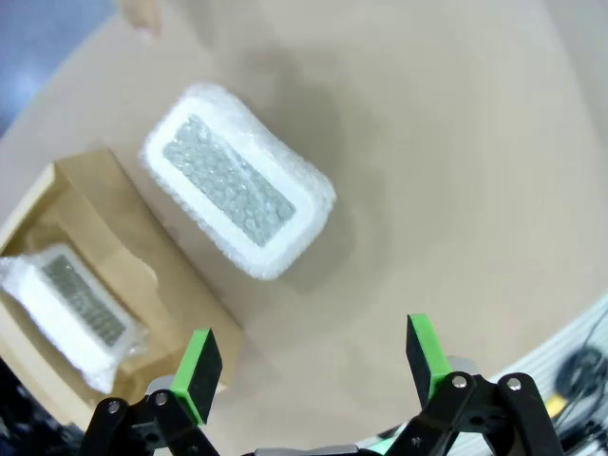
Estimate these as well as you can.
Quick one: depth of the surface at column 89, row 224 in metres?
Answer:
Roughly 0.318 m.
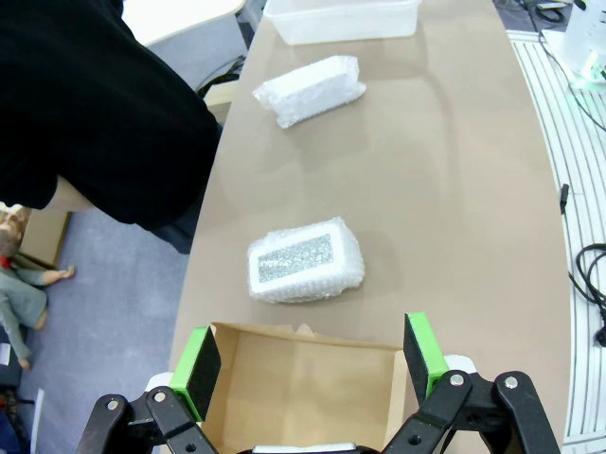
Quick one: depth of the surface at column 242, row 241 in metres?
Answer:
Roughly 0.547 m.
